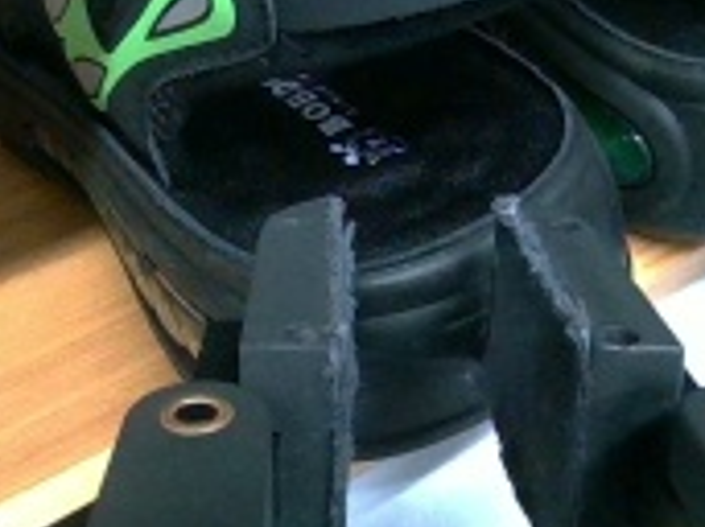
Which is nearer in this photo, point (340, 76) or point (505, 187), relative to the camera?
point (505, 187)

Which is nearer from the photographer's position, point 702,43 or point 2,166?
point 702,43

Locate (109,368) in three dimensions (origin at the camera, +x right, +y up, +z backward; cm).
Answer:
(-4.1, -1.8, -15.1)

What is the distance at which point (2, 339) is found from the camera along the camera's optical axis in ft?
0.516

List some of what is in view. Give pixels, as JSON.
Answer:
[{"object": "black sandal", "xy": [294, 72]}]

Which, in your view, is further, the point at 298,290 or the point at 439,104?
the point at 439,104

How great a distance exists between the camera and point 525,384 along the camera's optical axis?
0.085m

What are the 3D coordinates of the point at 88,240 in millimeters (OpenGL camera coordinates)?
(-51, 4, -171)

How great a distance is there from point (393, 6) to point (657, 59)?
0.058 metres

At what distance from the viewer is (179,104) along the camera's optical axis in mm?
130

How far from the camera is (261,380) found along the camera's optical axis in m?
0.070

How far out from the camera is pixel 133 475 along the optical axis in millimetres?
61

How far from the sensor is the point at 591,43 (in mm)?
145

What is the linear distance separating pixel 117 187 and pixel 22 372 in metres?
0.039

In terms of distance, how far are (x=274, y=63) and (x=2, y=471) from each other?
0.078 meters

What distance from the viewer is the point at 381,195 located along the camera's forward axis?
4.92 inches

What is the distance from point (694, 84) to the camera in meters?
0.134

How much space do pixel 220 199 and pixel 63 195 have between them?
0.217ft
